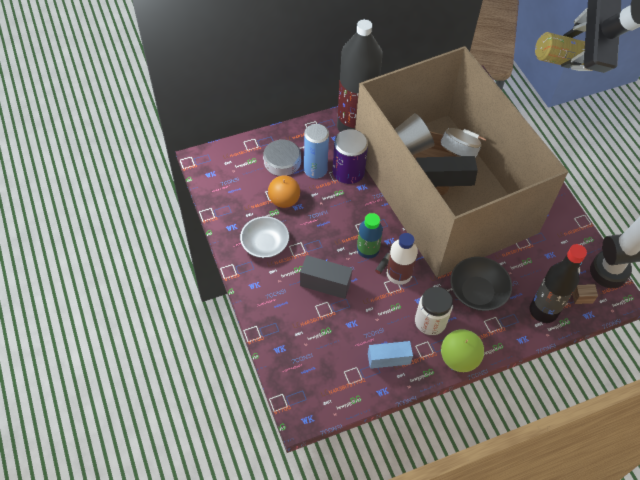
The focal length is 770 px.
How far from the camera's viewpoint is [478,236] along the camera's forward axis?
61.10 inches

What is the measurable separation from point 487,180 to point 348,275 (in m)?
0.436

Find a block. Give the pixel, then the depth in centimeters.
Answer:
(390,354), 148.2 centimeters

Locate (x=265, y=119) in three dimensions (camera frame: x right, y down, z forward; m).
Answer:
(-0.137, -0.303, 1.943)

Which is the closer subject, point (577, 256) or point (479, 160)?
point (577, 256)

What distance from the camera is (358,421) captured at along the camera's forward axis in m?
1.454

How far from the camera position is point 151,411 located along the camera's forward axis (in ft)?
7.761

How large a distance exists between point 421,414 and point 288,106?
1054 mm

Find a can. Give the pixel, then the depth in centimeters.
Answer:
(350, 156), 166.1 centimeters

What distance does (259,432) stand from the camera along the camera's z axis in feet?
7.670

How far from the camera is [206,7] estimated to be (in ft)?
5.216

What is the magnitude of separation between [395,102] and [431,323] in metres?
0.520

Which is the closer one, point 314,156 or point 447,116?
point 314,156

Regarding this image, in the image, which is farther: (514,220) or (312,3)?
(312,3)

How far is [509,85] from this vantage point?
10.277 feet

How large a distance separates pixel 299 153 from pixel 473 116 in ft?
1.326

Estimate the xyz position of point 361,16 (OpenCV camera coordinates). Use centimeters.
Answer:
(9.5, -51.4, 177.7)

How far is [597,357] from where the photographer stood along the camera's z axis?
8.187ft

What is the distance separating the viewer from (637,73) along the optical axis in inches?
122.45
